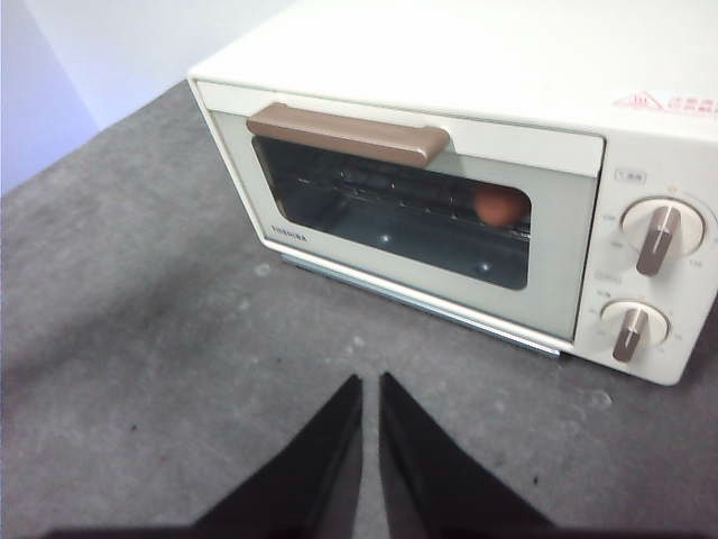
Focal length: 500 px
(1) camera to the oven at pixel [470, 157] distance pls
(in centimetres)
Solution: 28.7
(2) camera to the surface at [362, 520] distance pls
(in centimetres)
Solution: 32.3
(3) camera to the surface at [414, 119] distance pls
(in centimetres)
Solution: 28.9
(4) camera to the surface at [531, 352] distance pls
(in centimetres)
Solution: 39.0
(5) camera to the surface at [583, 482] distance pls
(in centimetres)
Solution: 31.7
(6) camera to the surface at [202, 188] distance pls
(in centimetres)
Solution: 63.8
